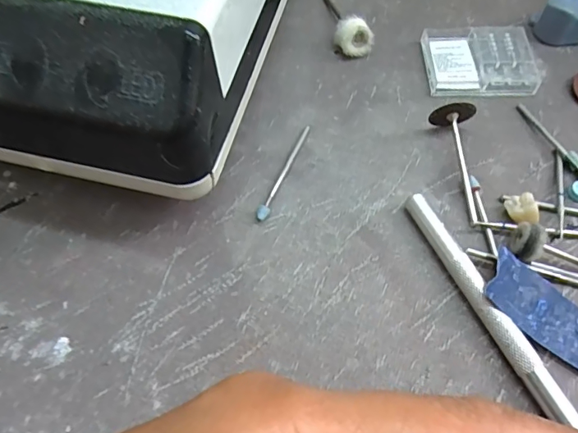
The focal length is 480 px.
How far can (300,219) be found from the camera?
175mm

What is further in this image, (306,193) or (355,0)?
(355,0)

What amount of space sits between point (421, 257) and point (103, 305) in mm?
109

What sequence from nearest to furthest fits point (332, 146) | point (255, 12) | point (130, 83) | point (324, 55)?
point (130, 83) → point (255, 12) → point (332, 146) → point (324, 55)

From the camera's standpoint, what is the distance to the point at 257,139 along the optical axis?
7.56 inches

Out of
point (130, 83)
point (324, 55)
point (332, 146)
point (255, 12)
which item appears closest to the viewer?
point (130, 83)

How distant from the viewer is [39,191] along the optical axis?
0.180 m

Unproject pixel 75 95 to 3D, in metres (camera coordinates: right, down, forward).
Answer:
(-0.059, -0.033, 0.132)

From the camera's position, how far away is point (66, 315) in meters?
0.158

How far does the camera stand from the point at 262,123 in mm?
196

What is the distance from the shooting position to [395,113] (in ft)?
0.653

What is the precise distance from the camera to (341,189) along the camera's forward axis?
182mm

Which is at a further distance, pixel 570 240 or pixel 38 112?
pixel 570 240

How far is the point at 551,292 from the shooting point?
15.9 centimetres

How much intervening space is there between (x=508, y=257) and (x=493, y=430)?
0.283ft

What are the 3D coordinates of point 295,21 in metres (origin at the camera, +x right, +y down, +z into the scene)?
(0.003, -0.091, 0.226)

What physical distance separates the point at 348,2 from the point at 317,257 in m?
0.133

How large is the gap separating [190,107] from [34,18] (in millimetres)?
47

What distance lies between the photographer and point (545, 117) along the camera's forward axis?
198mm

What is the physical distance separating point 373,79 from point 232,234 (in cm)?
9.3

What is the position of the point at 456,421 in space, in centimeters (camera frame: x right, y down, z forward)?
(3.0, 3.7, 8.6)

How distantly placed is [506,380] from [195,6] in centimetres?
14.2
